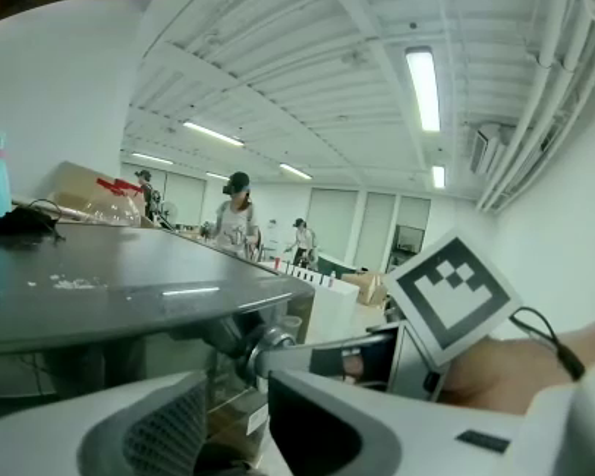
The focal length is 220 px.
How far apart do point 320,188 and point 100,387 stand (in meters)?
5.87

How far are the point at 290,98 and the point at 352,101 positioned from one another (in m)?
0.80

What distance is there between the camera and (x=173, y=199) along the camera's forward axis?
5416mm

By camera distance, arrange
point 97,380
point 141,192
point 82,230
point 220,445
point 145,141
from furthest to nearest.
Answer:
point 145,141 > point 141,192 > point 82,230 > point 220,445 > point 97,380

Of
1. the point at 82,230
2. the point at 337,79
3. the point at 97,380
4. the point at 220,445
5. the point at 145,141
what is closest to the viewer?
the point at 97,380

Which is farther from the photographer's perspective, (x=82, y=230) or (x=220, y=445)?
(x=82, y=230)

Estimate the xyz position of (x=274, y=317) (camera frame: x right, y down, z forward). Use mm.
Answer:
(-20, 78, 209)

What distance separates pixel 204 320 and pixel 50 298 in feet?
0.35

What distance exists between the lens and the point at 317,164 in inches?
210.12

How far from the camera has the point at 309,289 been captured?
28.1 cm

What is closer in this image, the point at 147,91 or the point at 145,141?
the point at 147,91

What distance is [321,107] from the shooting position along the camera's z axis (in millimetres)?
2983

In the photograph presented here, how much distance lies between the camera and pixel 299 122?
3.49 m

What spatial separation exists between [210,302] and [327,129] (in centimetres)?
399.6

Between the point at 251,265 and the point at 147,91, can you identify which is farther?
the point at 147,91

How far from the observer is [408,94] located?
2.07 m

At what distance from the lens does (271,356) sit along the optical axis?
15.5 centimetres

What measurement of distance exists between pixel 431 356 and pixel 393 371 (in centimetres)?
2.3

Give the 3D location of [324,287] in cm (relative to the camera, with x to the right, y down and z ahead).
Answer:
(36.0, 63.1, 284.8)

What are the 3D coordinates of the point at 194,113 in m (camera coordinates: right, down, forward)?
(-1.641, -2.200, 3.300)

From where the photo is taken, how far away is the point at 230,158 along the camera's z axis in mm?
5269

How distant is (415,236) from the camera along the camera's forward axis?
18.000 feet

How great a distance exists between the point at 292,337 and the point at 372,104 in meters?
3.20
